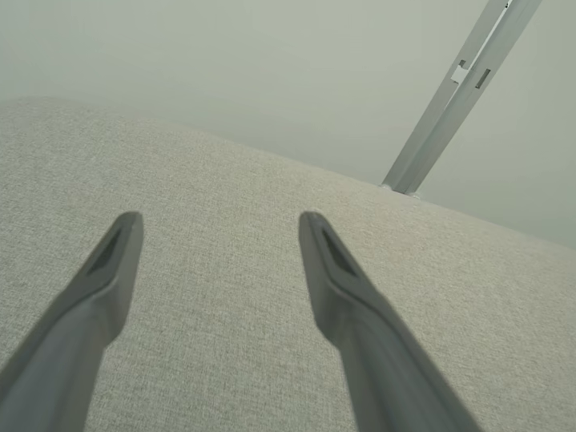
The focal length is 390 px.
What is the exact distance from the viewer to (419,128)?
0.785 m

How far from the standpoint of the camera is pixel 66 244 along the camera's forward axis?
247 mm

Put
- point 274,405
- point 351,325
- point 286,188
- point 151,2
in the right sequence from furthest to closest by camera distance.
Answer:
point 151,2 > point 286,188 > point 274,405 > point 351,325

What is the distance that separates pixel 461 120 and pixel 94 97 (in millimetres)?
697

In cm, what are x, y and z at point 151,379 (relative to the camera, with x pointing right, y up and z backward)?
(-7.3, -8.9, -20.5)

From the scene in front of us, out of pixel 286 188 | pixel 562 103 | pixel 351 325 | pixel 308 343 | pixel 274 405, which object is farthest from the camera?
pixel 562 103

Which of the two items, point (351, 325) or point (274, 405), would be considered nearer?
point (351, 325)

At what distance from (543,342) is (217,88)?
0.597 metres

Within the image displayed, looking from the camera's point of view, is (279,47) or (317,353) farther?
(279,47)

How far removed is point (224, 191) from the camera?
1.190 feet

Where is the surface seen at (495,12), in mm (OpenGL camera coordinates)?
(328, 326, -675)

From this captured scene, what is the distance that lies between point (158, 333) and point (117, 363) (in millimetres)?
30

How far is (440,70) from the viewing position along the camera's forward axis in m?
0.724

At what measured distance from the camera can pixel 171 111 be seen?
73.6 centimetres

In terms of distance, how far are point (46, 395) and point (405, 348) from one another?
5.9 cm

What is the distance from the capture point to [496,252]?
467 mm

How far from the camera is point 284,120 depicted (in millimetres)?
758

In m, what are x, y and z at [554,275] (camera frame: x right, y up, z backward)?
(0.281, -0.063, -0.474)

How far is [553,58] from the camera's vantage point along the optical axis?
2.362ft

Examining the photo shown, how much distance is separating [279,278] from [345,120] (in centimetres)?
53.1

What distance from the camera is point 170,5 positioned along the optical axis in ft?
2.063

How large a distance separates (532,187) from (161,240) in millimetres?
809

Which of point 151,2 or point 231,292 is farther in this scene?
point 151,2
